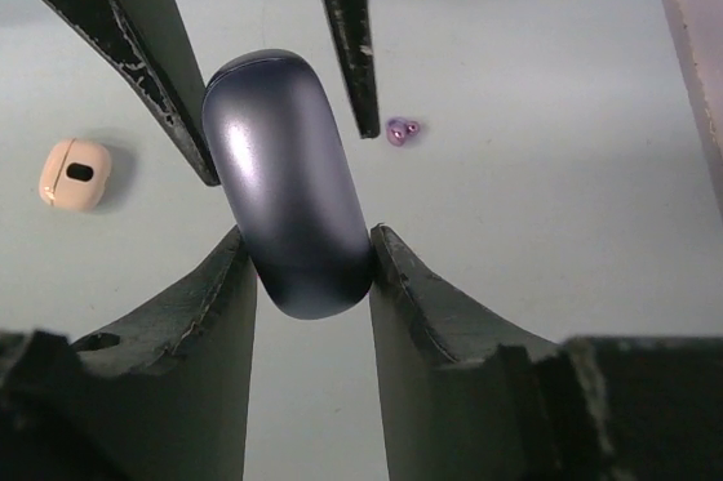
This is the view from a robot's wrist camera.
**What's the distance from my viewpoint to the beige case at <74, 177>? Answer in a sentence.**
The depth is 0.400 metres.

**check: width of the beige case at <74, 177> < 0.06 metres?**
yes

